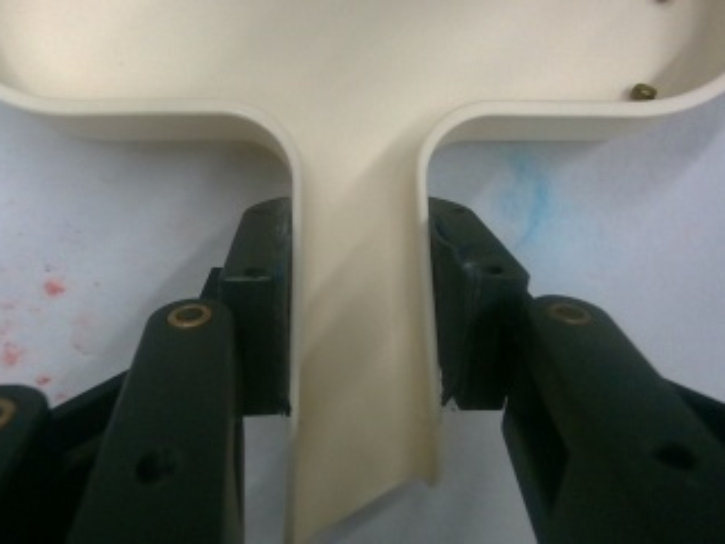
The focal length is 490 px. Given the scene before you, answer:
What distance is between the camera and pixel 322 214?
0.331 ft

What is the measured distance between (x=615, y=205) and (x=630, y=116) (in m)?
0.034

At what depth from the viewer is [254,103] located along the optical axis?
10.5cm

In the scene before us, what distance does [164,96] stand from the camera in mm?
104

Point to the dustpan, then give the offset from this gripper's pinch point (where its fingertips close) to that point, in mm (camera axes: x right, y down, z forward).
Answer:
[347,103], offset (-1, -32, -1)

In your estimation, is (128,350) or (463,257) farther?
(128,350)

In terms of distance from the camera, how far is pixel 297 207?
0.091 m

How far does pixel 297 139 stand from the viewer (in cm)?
10.4

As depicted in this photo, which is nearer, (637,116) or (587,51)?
(637,116)

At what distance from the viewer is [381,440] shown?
9.1 centimetres

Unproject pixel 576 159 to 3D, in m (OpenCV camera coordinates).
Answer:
(0.052, -0.028, 0.124)

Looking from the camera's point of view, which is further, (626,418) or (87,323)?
(87,323)

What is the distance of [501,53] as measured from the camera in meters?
0.112

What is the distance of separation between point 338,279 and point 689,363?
3.51 inches

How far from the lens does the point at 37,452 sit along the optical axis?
47mm

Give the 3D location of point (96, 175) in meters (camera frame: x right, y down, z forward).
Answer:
(-0.063, -0.023, 0.112)

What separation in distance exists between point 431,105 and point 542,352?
0.210 ft

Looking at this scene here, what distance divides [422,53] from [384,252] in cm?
4.7
